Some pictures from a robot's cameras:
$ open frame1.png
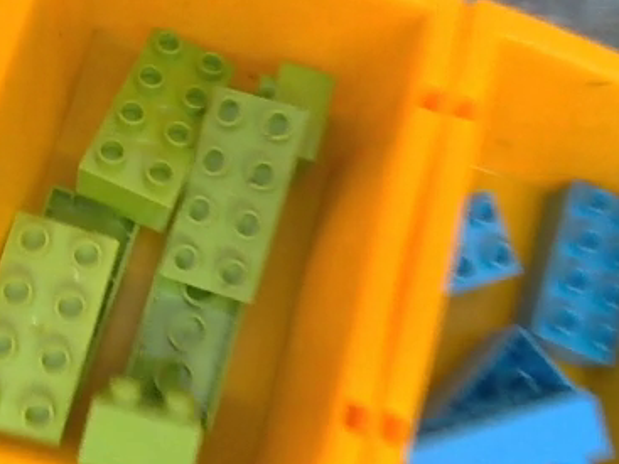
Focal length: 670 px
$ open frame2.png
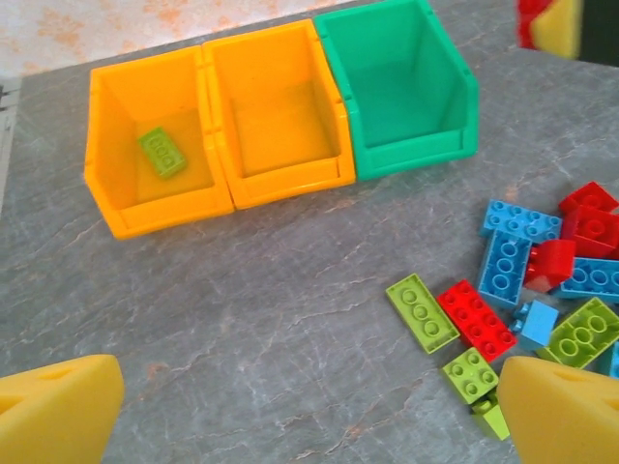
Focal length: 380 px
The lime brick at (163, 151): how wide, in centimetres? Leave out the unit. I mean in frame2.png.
3.3
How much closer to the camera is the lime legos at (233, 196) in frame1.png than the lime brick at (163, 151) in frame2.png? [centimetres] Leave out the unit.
21.3
